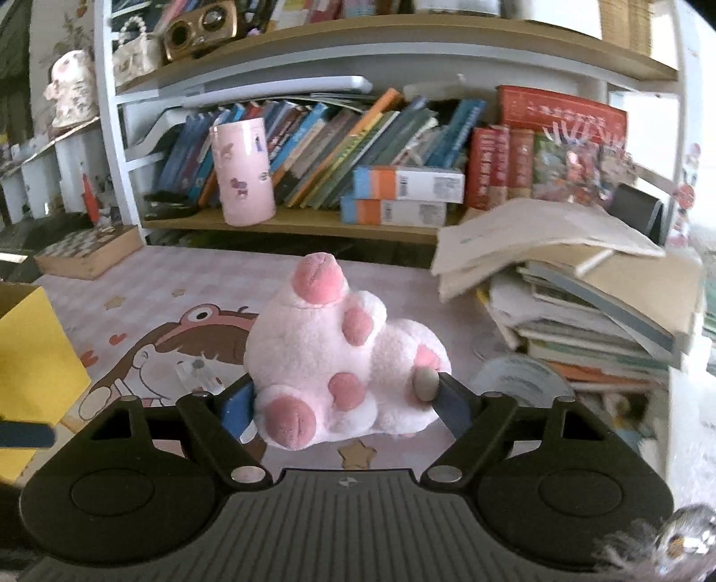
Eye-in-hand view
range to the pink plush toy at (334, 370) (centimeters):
12
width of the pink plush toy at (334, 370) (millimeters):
78
